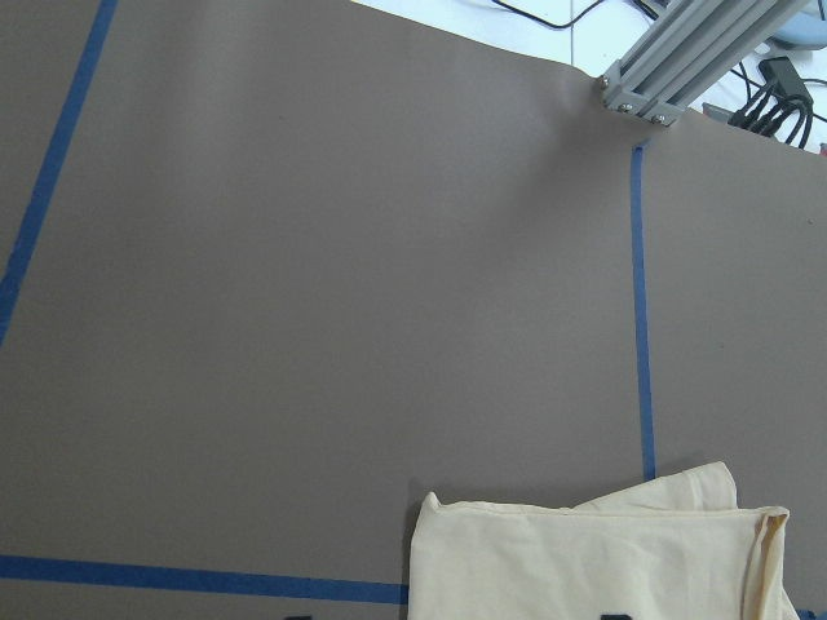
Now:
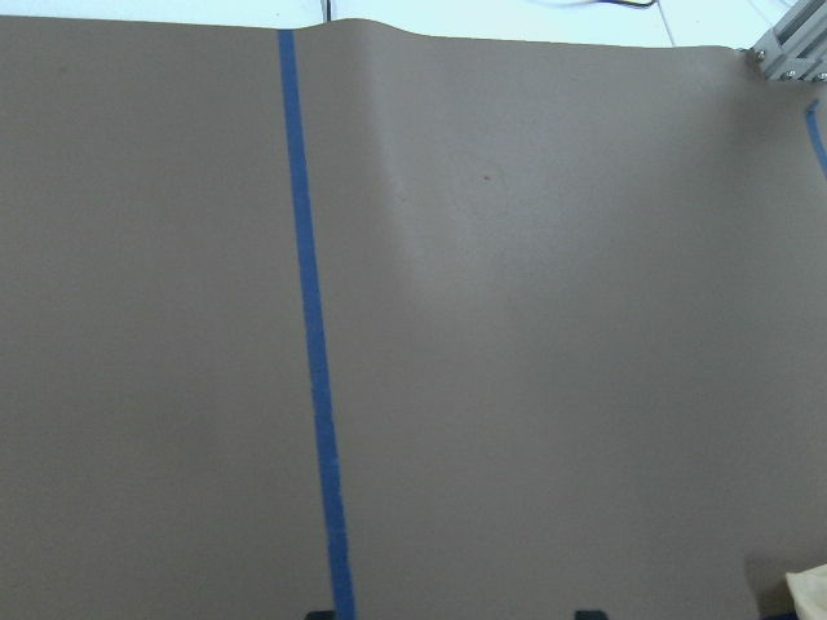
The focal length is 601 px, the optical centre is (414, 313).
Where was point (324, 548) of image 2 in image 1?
out of view
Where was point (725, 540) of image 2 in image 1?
[382, 496]
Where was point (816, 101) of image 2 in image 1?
[646, 139]
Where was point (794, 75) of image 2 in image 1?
[630, 109]
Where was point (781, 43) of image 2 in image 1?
[621, 74]
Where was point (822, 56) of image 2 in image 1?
[657, 96]
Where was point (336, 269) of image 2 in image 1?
[90, 150]
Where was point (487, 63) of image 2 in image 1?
[328, 15]
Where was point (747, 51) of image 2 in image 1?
[597, 78]
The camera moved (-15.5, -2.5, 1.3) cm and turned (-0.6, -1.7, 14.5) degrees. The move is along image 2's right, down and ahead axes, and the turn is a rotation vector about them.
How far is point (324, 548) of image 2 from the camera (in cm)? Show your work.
In image 1: out of view, so can't triangulate
Depth: about 29.4 cm
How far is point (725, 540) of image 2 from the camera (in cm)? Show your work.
In image 1: (382, 496)
Lens distortion: small
With the camera's turn undone = (382, 496) rotated by (0.6, 1.7, -14.5) degrees = (446, 489)
Disparity in x = 446 - 725 = -279 px
Pixels from centre = 446 - 414 = 32 px
Depth = (focal length * move right - pixels from centre * move ahead) / disparity = (601 * (-15.5) - 32 * 1.3) / (-279) = (-9315.5 - 41.6) / (-279) = -9357.1 / (-279) = 33.5 cm
